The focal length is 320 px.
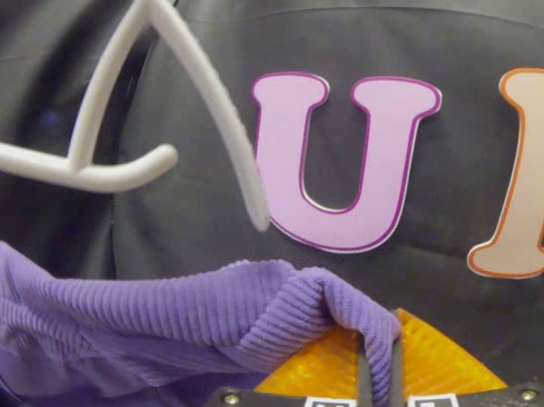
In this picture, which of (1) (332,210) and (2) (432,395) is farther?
(1) (332,210)

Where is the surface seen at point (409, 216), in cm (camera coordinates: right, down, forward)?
(18.0, 2.1, 37.9)

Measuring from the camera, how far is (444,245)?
35.4 cm

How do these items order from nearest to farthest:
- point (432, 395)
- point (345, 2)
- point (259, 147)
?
1. point (432, 395)
2. point (345, 2)
3. point (259, 147)

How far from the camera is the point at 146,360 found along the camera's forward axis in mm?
137

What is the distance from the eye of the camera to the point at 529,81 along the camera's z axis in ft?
0.742

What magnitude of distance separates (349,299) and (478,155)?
1.004 ft

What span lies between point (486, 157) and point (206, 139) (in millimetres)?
472

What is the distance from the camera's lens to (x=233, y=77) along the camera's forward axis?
1.686 feet

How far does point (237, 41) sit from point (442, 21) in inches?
14.24

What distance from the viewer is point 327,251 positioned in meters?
0.474

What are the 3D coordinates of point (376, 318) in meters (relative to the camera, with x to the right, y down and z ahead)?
(0.038, 0.053, 0.110)

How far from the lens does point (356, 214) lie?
430mm

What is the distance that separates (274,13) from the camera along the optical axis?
45.8 cm

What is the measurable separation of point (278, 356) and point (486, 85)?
0.383m

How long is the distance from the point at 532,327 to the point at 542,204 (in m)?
0.218

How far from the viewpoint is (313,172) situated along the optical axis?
46.3cm

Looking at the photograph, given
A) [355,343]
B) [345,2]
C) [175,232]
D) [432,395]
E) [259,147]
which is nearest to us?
[432,395]

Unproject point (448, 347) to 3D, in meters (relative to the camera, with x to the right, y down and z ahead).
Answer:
(0.060, 0.064, 0.091)

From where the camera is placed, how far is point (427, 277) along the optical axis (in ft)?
1.237

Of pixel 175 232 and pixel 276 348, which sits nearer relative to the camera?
pixel 276 348

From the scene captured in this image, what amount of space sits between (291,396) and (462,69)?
407 millimetres
